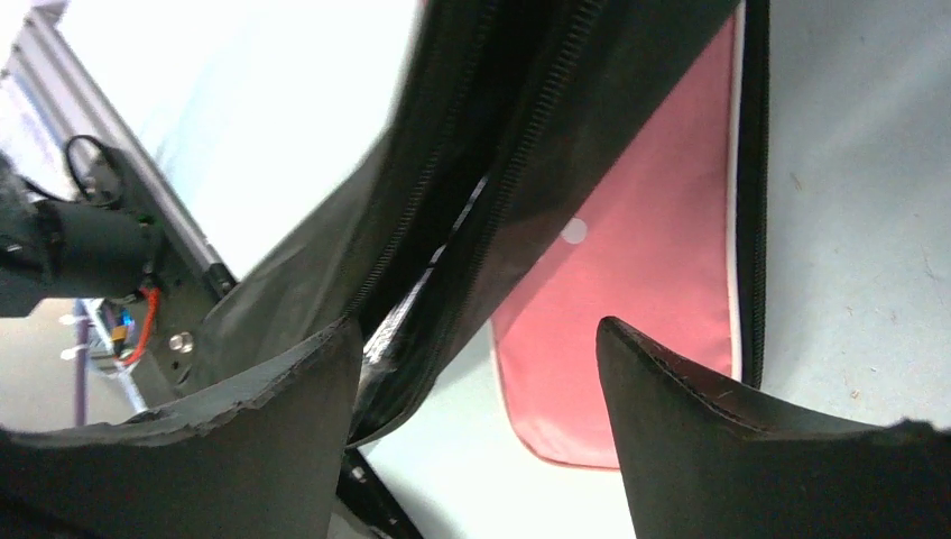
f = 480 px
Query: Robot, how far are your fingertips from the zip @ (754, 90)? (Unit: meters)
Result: 0.133 meters
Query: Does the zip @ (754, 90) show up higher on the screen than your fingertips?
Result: yes
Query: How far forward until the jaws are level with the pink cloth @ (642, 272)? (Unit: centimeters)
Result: 3.5 centimeters
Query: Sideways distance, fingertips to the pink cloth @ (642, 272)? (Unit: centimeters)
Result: 6.2 centimeters right
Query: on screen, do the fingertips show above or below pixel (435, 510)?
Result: above
